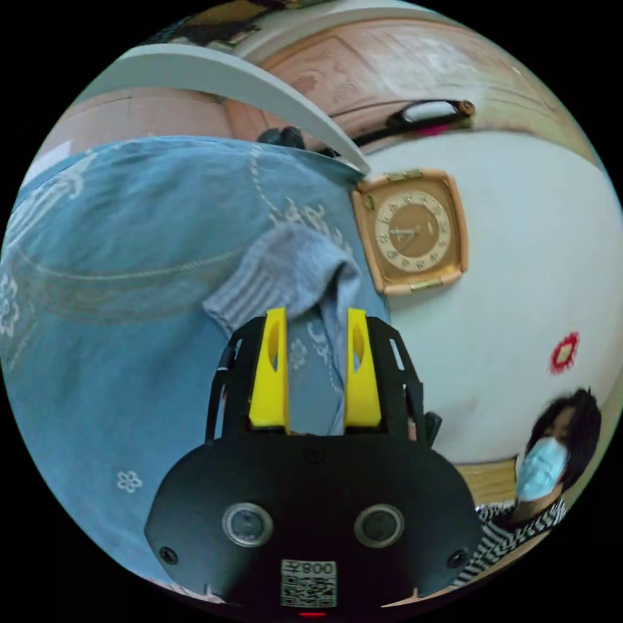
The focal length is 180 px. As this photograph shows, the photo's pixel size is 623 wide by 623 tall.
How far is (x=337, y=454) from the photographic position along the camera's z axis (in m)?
0.05

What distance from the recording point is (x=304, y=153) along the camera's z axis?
31.1cm

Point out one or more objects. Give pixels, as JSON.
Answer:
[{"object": "cuff", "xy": [272, 279]}, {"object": "blue bedspread", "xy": [97, 324]}]

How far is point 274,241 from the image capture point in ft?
0.78
